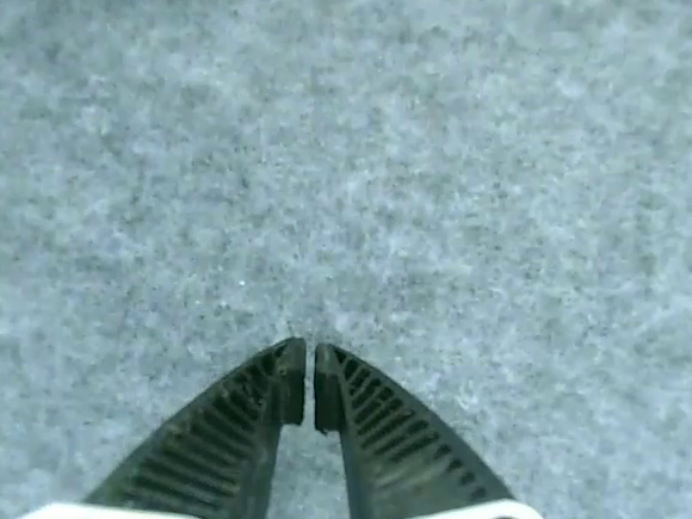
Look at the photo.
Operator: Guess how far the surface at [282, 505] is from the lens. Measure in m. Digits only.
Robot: 0.133
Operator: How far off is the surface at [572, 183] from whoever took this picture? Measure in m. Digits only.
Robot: 0.140
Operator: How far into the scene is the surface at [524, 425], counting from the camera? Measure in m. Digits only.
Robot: 0.134
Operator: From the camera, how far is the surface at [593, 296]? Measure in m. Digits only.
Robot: 0.137
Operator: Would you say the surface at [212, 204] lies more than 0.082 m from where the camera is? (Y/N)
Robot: Y
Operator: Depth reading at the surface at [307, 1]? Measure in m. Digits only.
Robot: 0.148
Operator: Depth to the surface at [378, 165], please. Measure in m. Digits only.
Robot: 0.142
